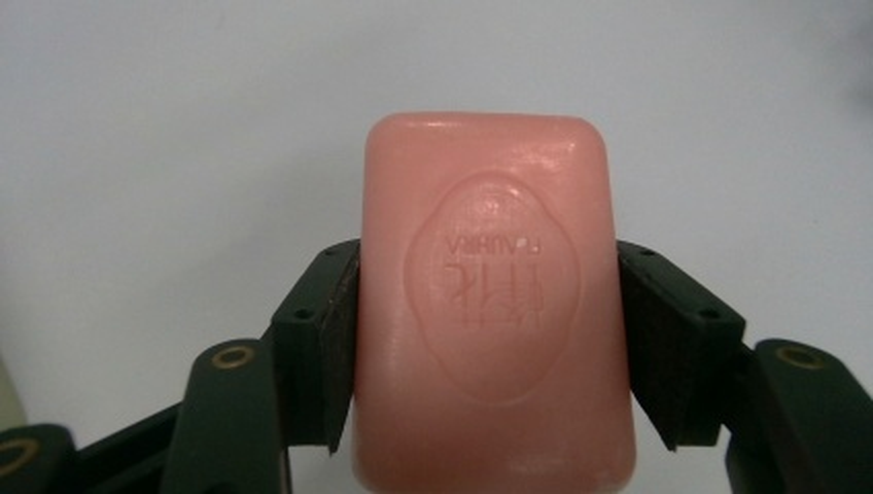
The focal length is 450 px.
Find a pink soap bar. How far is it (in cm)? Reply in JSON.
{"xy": [493, 392], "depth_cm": 7.0}
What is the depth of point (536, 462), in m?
0.07
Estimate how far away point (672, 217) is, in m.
0.17
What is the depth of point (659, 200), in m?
0.17
